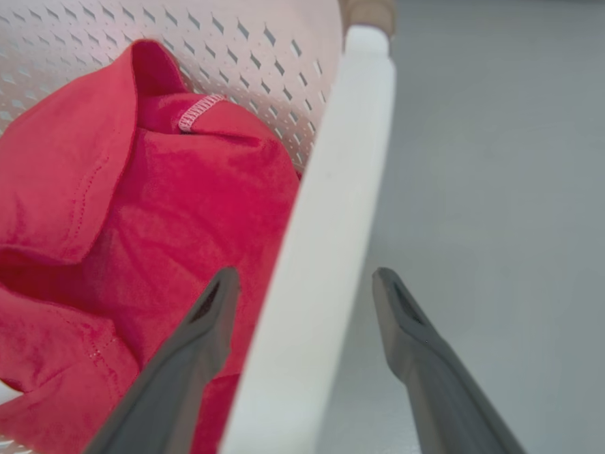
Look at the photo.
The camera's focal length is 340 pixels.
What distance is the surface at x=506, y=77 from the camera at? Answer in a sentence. The surface at x=506, y=77 sits about 10.1 inches away.
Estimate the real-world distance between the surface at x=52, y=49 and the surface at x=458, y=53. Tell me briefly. Around 11.2 inches, point to point.
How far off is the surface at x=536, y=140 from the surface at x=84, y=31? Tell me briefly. Estimated: 11.8 inches.
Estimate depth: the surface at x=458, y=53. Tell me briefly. 10.6 inches from the camera.
